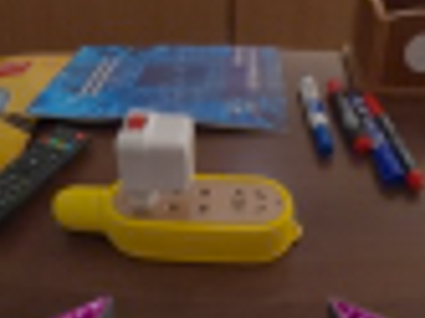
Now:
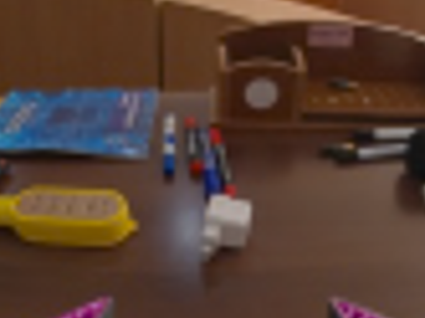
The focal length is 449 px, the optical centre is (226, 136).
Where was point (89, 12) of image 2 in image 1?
out of view
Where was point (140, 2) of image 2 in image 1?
out of view
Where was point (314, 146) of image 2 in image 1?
out of view
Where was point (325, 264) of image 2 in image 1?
out of view
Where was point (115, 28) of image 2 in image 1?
out of view
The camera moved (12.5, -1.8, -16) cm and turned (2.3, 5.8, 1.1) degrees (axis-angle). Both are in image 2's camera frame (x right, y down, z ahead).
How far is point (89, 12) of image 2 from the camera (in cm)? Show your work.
Same point in image 1: out of view, so can't triangulate
Depth ≈ 208.9 cm
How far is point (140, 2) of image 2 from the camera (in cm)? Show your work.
Same point in image 1: out of view, so can't triangulate
Depth ≈ 191.1 cm
